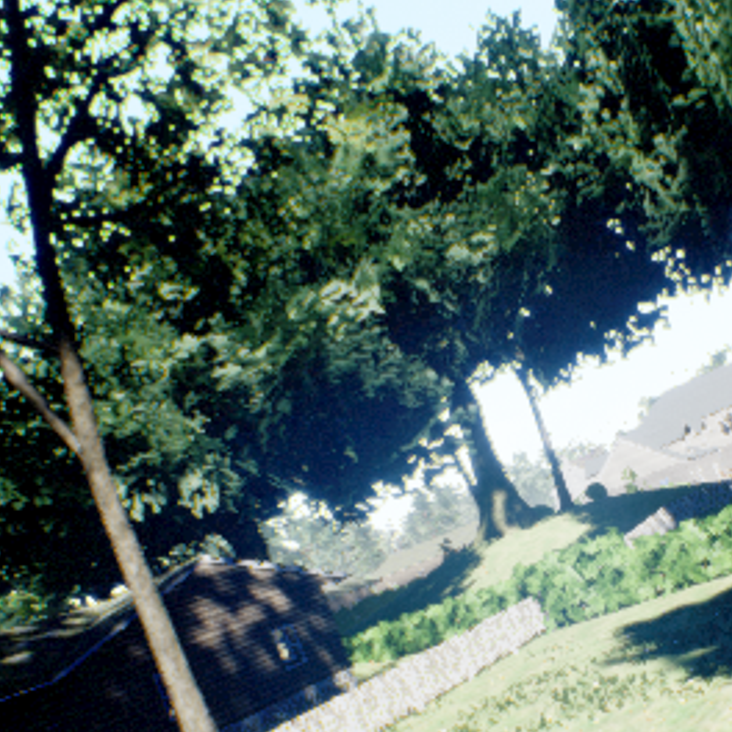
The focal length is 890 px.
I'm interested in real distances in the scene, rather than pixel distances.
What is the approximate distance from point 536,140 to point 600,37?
582 inches

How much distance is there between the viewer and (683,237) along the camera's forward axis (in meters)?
33.4

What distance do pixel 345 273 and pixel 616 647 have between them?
81.3ft

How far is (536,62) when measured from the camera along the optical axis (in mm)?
57593

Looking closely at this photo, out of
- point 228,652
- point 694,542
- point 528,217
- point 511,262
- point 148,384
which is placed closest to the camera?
point 694,542

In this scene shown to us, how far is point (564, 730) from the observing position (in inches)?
551

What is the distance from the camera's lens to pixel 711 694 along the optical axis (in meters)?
12.3

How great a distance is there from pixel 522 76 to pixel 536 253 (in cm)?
1299

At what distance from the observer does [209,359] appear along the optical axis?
149ft

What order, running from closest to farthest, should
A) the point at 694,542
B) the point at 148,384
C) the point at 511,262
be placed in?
the point at 694,542, the point at 148,384, the point at 511,262

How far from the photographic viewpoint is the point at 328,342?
3706cm

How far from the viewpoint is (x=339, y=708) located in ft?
68.5

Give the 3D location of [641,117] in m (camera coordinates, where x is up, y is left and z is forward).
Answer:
(8.95, -10.22, 33.06)

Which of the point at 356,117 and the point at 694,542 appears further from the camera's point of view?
the point at 694,542

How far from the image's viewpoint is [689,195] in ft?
106

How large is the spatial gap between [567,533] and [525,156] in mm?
22333

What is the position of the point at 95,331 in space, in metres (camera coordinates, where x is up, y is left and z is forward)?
(0.98, 10.62, 41.00)

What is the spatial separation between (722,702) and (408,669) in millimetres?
12574

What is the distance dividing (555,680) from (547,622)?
372 inches

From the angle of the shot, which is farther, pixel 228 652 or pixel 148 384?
pixel 148 384

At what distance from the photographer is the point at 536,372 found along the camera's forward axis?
57475 millimetres

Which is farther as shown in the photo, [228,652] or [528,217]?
[528,217]

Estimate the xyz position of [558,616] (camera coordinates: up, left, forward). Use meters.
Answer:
(-8.24, -6.27, 27.80)
